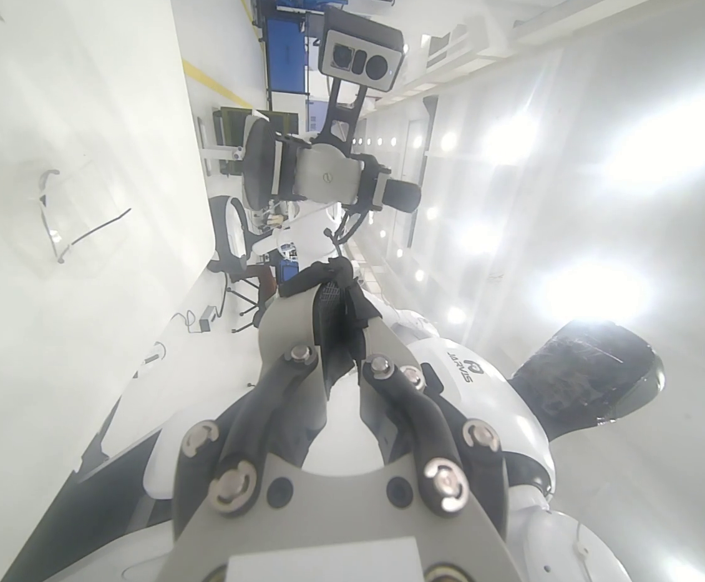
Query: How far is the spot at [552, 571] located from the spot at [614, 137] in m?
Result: approximately 4.55 metres
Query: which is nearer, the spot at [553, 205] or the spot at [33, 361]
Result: the spot at [33, 361]
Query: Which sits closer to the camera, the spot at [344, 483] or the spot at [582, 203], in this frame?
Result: the spot at [344, 483]
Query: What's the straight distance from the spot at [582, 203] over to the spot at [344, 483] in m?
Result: approximately 4.71 metres
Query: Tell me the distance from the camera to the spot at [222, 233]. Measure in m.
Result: approximately 2.27 metres
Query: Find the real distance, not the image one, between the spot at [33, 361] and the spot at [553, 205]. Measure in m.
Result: approximately 4.93 metres
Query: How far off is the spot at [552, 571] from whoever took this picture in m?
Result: approximately 0.31 metres
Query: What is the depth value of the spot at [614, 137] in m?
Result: approximately 3.27 metres
